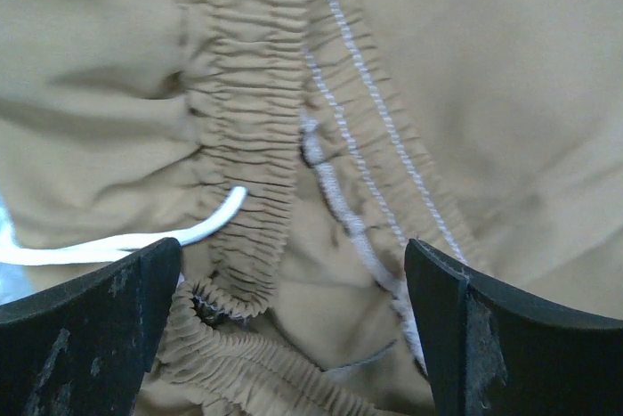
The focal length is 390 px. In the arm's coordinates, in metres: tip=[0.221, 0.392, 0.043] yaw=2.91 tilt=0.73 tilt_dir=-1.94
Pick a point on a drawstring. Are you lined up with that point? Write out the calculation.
Drawstring: at (104, 250)
Where the gripper would land if it went straight down: (290, 244)
Offset right in the picture ≈ -0.070 m
Offset up in the picture ≈ 0.001 m
Picture right, in the arm's axes = (cos(yaw), sin(yaw)) = (cos(2.91), sin(2.91)) = (-0.973, 0.230)
Picture up, in the arm's axes = (-sin(yaw), cos(yaw)) = (-0.230, -0.973)
Move = offset right × picture right + offset up × picture up = -0.070 × (-0.973, 0.230) + 0.001 × (-0.230, -0.973) = (0.068, -0.017) m
New position = tip + move = (0.221, 0.392) + (0.068, -0.017) = (0.289, 0.375) m
Length of the move = √(0.068² + (-0.017)²) = 0.070 m
Lined up (within 0.02 m)? 0.070 ≥ 0.02, so no
